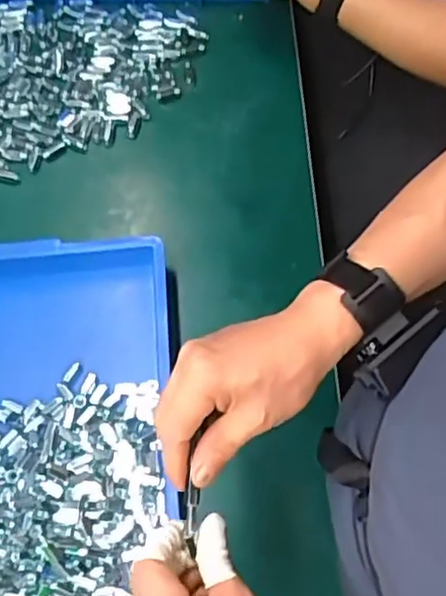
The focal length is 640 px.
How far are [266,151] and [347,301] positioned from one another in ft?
1.242

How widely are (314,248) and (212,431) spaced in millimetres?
328

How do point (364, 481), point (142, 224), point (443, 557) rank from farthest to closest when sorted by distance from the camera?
point (142, 224) > point (364, 481) > point (443, 557)

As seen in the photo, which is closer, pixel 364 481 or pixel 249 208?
pixel 364 481

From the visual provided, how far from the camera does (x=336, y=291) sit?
41.3 centimetres

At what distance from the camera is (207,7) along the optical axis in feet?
2.549

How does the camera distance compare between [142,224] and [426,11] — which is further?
[142,224]

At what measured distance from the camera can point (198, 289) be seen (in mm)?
681

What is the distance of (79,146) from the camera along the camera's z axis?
0.728 metres

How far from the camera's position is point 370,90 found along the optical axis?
2.465 ft

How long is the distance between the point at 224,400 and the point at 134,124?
0.433m

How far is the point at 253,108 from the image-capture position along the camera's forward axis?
0.765 meters

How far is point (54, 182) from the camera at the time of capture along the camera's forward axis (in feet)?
2.345

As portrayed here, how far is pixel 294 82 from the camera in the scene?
2.552 feet

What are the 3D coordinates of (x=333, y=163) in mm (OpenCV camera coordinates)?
(140, -170, 811)

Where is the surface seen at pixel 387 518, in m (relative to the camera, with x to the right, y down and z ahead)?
(0.103, 0.138, 0.398)

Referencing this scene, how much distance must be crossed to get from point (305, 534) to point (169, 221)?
0.347 m

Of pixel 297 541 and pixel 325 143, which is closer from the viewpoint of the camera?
pixel 297 541

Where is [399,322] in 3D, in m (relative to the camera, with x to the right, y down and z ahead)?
(0.119, 0.016, 0.430)

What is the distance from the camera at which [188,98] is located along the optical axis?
746mm

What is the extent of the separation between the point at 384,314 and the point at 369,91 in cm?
42.1

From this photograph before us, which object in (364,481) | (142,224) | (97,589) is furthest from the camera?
(142,224)

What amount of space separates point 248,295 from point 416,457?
1.095ft
